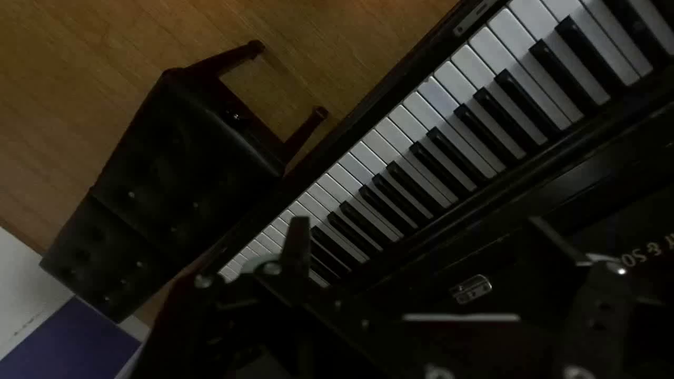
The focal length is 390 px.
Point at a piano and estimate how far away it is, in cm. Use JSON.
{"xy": [534, 75], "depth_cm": 40.3}
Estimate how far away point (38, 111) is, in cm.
165.4
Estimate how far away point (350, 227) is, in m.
0.568
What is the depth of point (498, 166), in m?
0.467
